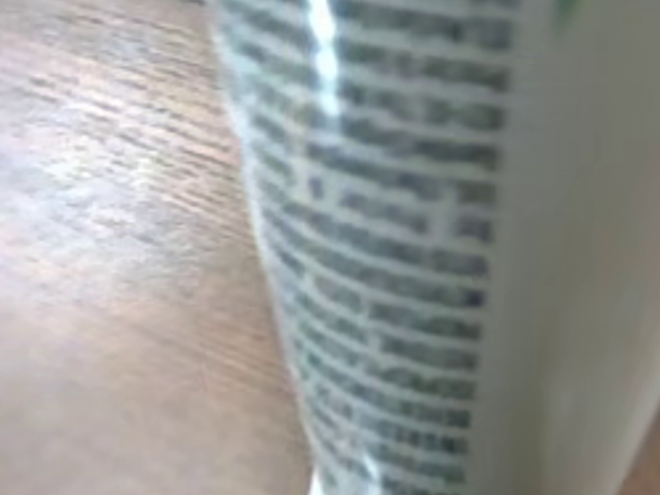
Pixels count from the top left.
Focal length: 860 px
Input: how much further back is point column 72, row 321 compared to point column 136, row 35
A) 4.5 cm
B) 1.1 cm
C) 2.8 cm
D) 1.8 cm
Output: A
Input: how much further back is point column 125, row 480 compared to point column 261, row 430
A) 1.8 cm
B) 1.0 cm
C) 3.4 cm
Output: C
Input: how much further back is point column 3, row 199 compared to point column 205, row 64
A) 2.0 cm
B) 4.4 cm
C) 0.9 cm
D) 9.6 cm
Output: B
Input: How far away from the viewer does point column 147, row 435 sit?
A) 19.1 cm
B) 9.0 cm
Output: A
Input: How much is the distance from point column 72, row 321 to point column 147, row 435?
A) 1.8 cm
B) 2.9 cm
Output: B
